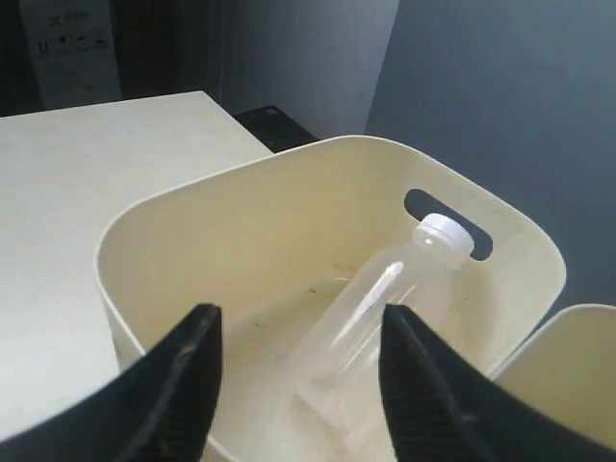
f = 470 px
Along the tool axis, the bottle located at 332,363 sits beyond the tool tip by 18.1 cm.
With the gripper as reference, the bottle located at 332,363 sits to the right.
